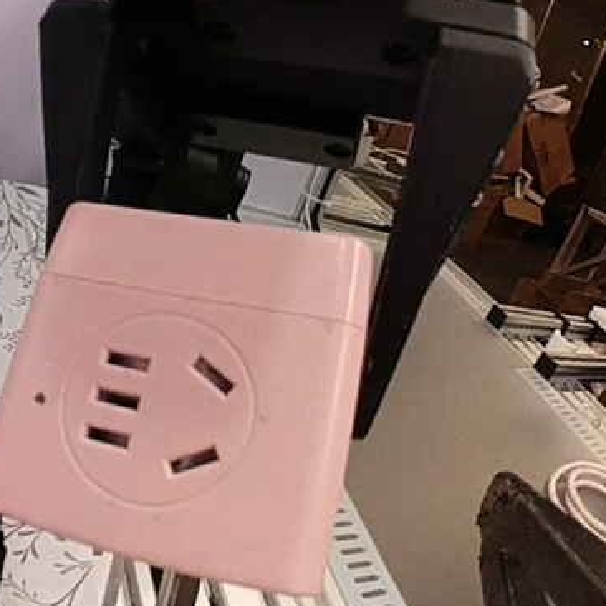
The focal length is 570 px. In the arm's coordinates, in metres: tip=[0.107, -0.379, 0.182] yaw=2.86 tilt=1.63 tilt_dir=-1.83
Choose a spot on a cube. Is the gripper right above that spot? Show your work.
Cube: pixel (181, 416)
Where the gripper would land: (240, 516)
Offset right in the image ≈ -0.016 m
Offset up in the image ≈ -0.001 m
Image right, in the arm's axes = (cos(yaw), sin(yaw)) = (cos(2.86), sin(2.86)) = (-0.961, 0.278)
Image up, in the arm's axes = (-sin(yaw), cos(yaw)) = (-0.278, -0.961)
Move = offset right · image right + offset up · image up = -0.016 · (-0.961, 0.278) + (-0.001) · (-0.278, -0.961) = (0.016, -0.003) m
Goal = tip + move = (0.107, -0.379) + (0.016, -0.003) = (0.123, -0.382) m
Length of the move = √(0.016² + (-0.003)²) = 0.016 m
Lined up (within 0.02 m)? 0.016 < 0.02, so yes
